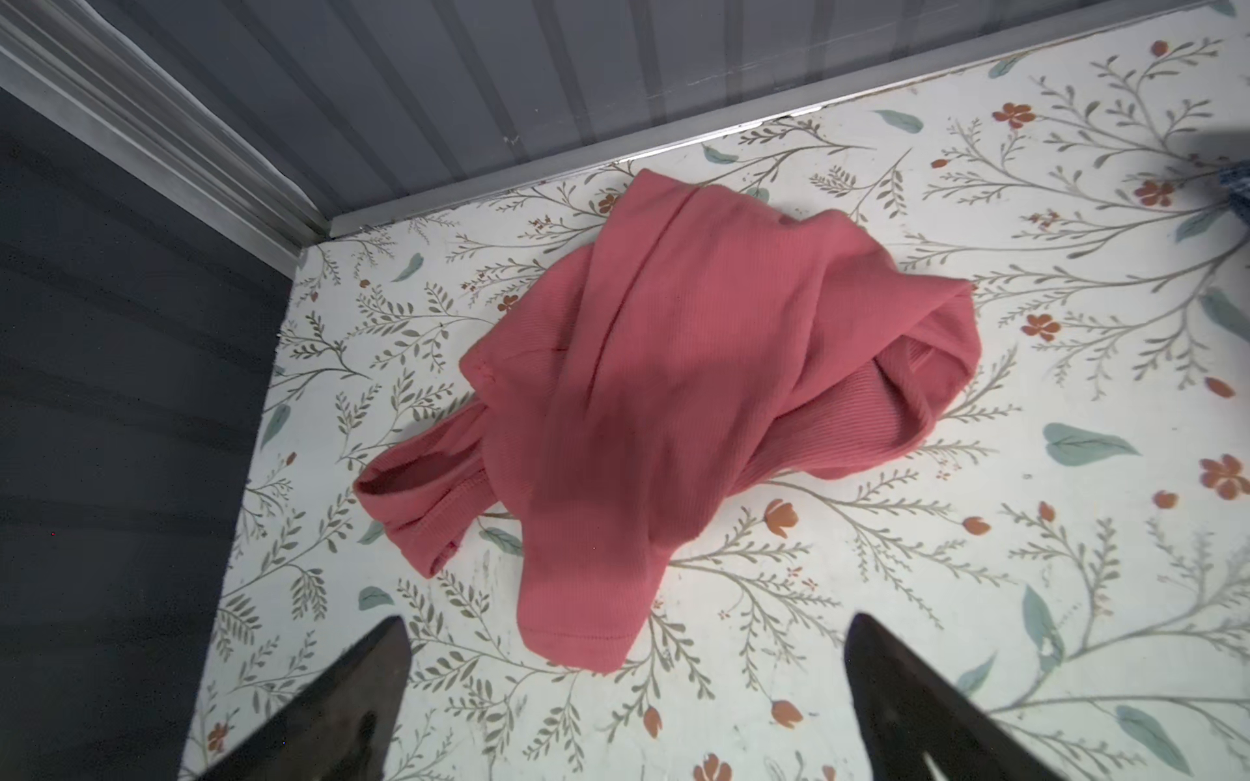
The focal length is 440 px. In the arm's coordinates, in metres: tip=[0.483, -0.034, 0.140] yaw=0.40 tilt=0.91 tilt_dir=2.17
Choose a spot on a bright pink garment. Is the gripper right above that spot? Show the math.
Bright pink garment: pixel (722, 348)
Where the gripper would land: (685, 618)
Gap right in the picture ~ 0.029 m
Gap up in the picture ~ 0.101 m
Picture right, in the arm's axes = (cos(yaw), sin(yaw)) = (cos(0.40), sin(0.40)) = (0.921, 0.389)
Picture up, in the arm's axes = (-sin(yaw), cos(yaw)) = (-0.389, 0.921)
Move = gap right * picture right + gap up * picture up = 0.029 * (0.921, 0.389) + 0.101 * (-0.389, 0.921) = (-0.013, 0.104) m
New position = tip + move = (0.483, -0.034) + (-0.013, 0.104) = (0.470, 0.070) m
Distance to move = sqrt((-0.013)**2 + 0.104**2) = 0.105 m
Lined up (within 0.02 m)? 0.105 >= 0.02, so no
